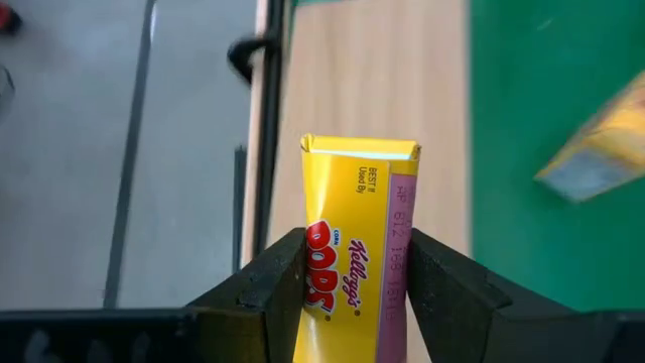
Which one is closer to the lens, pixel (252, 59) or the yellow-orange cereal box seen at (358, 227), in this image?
The yellow-orange cereal box seen at (358, 227).
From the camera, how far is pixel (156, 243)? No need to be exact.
About 139 cm.
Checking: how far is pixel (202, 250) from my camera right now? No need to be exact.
About 133 cm.
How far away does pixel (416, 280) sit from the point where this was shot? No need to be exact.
About 9 cm.
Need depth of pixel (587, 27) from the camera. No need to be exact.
About 35 cm.
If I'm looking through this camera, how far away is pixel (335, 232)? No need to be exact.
About 9 cm.
